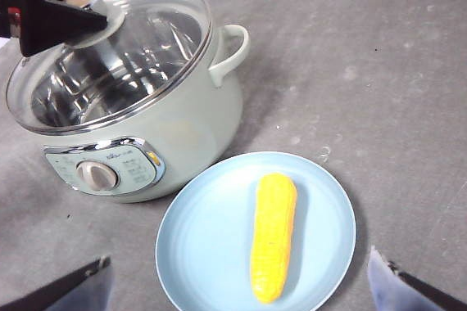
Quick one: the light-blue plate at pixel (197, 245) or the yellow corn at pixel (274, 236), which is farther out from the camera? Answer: the light-blue plate
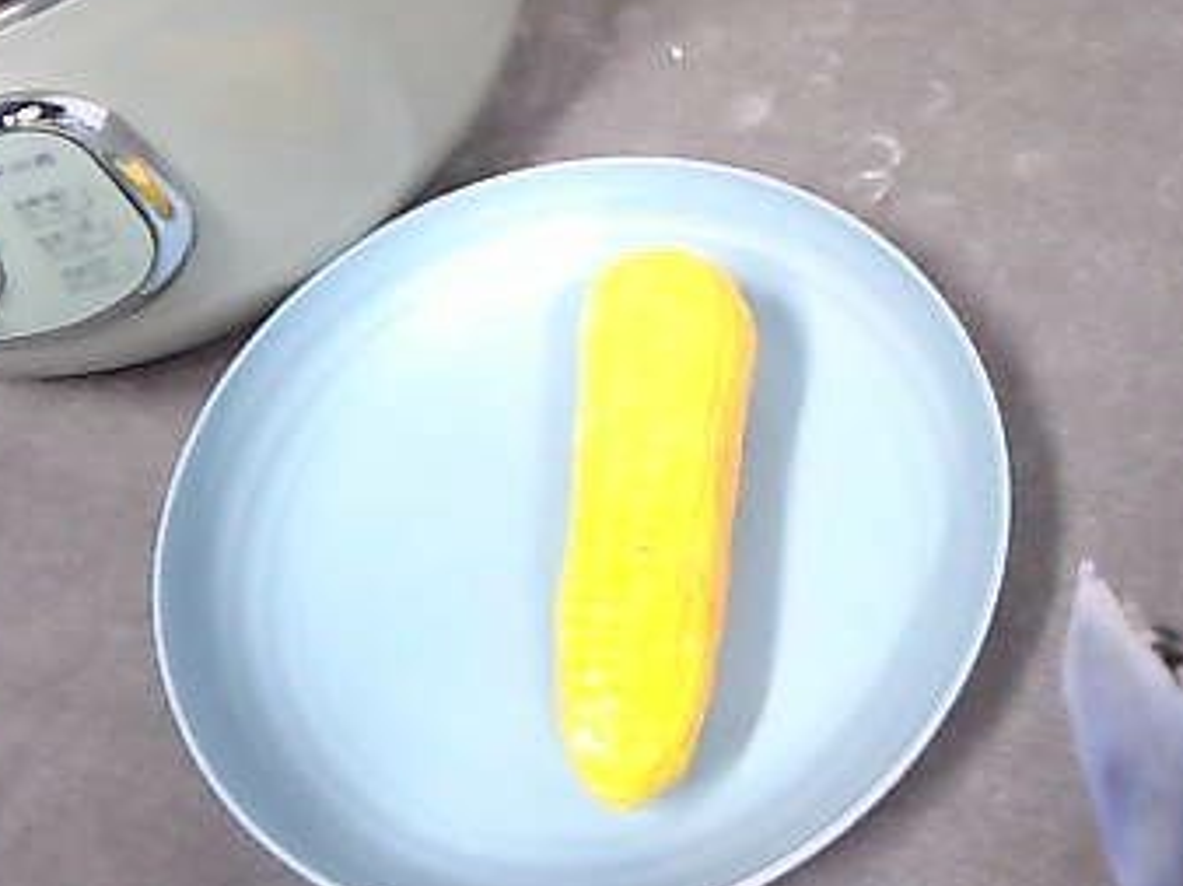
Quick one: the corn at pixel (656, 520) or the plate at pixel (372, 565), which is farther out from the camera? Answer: the plate
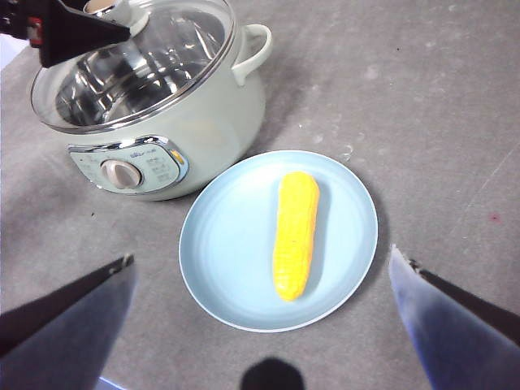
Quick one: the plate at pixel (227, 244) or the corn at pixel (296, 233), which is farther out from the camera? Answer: the plate
